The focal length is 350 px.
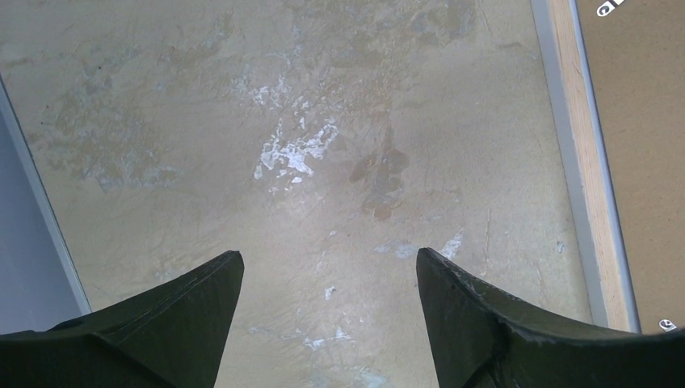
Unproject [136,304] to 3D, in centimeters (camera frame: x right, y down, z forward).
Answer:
(-5.2, 2.6, 8.5)

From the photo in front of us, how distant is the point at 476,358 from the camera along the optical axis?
0.272 ft

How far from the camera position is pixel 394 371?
299 millimetres

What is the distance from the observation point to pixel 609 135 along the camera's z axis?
0.256m

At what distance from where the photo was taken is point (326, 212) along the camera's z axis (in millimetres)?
286

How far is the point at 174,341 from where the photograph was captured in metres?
0.088

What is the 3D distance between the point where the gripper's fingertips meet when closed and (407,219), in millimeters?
145

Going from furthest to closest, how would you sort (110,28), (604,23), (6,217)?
(6,217), (110,28), (604,23)

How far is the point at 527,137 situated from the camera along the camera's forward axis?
0.268 metres

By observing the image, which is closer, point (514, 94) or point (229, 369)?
point (514, 94)

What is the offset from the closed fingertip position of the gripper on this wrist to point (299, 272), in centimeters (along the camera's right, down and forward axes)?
(-3.3, 3.9, 14.6)

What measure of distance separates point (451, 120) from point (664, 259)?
0.193 metres

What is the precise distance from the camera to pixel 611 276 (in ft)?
0.873

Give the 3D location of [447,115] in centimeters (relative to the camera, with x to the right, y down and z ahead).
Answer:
(7.8, -6.3, 27.0)

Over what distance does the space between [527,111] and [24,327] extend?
17.94 inches

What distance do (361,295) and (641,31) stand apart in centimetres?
29.1

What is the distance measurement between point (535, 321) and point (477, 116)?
8.83 inches

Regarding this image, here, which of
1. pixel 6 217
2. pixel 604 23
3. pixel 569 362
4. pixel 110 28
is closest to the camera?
pixel 569 362

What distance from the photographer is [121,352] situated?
6.7 centimetres

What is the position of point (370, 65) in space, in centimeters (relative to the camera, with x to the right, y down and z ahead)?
(1.8, -10.2, 27.0)

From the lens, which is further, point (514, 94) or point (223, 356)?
point (223, 356)

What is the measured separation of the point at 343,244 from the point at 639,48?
26.6cm

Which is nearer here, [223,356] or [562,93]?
[562,93]

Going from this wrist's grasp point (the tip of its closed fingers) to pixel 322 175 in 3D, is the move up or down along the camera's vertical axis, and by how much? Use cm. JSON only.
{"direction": "up", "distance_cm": 4.2}

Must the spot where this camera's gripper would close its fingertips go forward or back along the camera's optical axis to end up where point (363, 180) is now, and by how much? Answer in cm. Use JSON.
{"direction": "forward", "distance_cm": 13.3}

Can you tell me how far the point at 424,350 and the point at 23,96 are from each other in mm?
405

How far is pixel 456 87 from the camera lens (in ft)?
0.876
